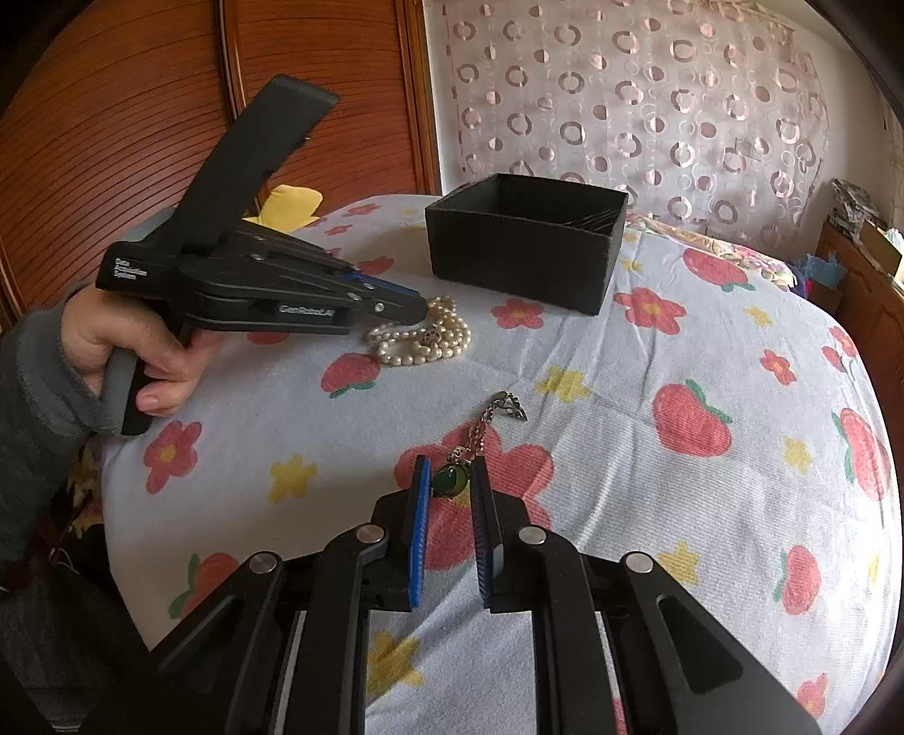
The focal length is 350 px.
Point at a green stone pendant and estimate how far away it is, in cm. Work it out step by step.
Location: (450, 480)
Edges: (450, 462), (450, 497)
Apparent size = 497 - 462 = 35 px
Physical size ≈ 1.3 cm
Distance from the camera = focal length × physical size / apparent size = 350 × 1.3 / 35 = 13.0 cm
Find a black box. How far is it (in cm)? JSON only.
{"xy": [522, 236], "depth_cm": 19.8}
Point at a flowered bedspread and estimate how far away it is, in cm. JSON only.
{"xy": [704, 424], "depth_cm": 14.1}
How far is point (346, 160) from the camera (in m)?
0.912
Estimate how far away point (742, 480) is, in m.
0.116
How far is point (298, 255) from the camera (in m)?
0.176
